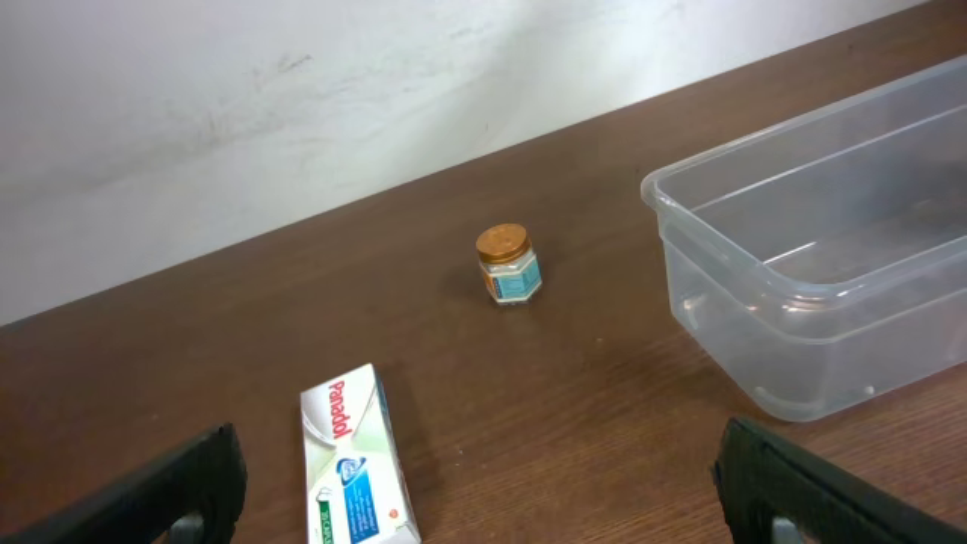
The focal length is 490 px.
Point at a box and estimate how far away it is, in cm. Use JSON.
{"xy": [813, 212], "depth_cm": 32.8}
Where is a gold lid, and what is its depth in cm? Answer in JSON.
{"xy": [502, 242], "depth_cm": 36.8}
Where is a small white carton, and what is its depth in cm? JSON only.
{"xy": [360, 513], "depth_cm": 24.2}
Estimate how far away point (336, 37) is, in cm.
52.3
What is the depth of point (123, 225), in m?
0.569
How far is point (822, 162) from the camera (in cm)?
30.8
